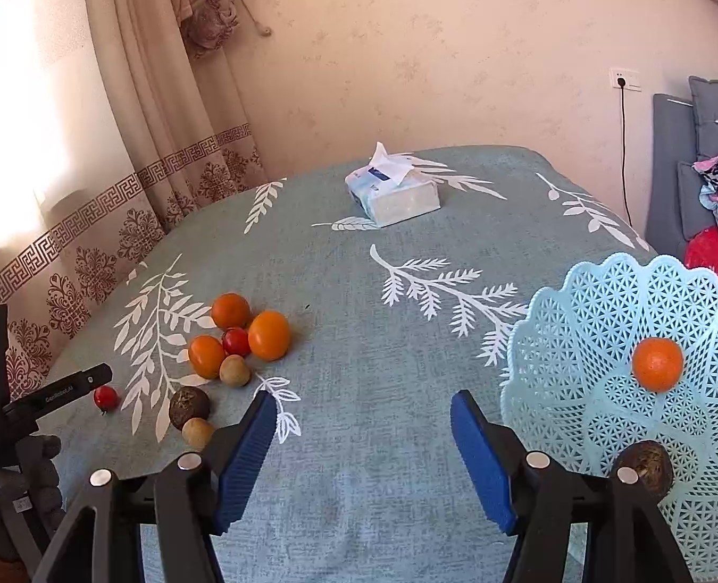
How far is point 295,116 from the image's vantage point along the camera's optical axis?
1072mm

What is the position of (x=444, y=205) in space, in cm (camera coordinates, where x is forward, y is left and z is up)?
(41.0, -11.2, 11.3)

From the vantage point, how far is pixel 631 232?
0.270 meters

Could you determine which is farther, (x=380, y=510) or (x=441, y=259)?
(x=441, y=259)

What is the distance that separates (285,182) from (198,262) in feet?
0.779

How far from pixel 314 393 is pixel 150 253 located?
519 millimetres

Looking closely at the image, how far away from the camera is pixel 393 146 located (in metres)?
1.117

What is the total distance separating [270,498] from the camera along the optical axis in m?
0.165

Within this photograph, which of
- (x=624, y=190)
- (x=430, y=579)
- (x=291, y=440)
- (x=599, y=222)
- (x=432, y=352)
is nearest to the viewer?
(x=430, y=579)

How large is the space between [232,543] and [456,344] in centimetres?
20.7

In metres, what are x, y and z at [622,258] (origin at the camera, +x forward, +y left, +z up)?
(0.176, -0.186, 0.028)

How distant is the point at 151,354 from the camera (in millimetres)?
316

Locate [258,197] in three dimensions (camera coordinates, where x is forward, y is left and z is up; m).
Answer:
(0.593, 0.192, 0.183)

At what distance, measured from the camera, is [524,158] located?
1.571 ft

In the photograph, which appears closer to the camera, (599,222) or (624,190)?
(599,222)

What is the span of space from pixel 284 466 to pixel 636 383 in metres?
0.242

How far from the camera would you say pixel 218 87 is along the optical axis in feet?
3.094

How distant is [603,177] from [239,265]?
4.674 ft

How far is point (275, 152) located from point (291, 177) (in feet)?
2.188

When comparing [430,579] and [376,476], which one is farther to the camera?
[376,476]

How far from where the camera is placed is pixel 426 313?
0.876 ft

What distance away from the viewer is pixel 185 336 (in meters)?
0.328

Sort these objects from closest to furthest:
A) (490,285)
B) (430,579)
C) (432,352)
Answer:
1. (430,579)
2. (432,352)
3. (490,285)
